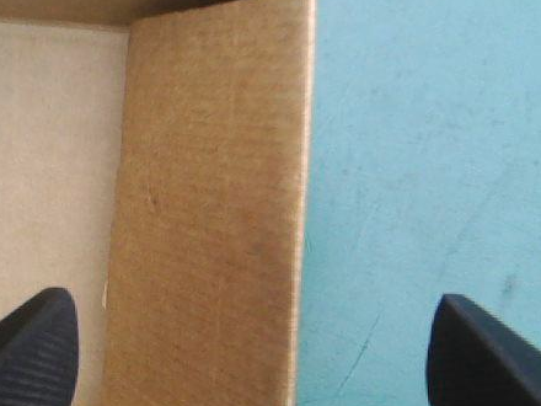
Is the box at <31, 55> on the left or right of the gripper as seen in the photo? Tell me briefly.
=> Left, that's it.
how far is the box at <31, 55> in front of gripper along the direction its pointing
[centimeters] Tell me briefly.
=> Around 17.4 centimetres forward.
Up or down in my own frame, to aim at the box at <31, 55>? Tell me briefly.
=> The gripper should go up.
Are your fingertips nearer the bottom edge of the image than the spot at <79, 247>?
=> Yes.
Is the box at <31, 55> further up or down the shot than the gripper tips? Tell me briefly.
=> In the shot, the box at <31, 55> appears further up.
